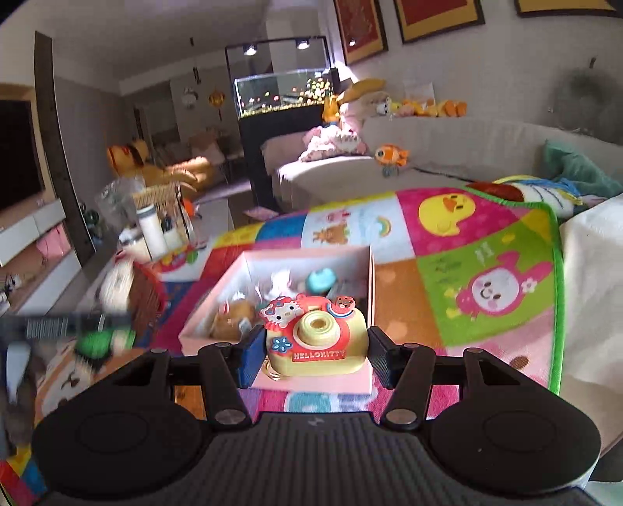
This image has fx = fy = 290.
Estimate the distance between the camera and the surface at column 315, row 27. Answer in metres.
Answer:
It's roughly 2.37 meters from the lens.
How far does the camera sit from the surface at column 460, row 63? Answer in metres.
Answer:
Estimated at 1.09 meters.
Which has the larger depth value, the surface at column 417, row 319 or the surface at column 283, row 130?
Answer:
The surface at column 283, row 130, it's more distant.
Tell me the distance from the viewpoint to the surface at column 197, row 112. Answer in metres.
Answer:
The depth is 4.65 meters.
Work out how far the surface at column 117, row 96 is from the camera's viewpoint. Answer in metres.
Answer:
That's 3.57 meters.
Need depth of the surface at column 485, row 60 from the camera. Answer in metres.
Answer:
About 0.94 meters from the camera.
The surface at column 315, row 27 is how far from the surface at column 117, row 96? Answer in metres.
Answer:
It comes to 3.71 meters.
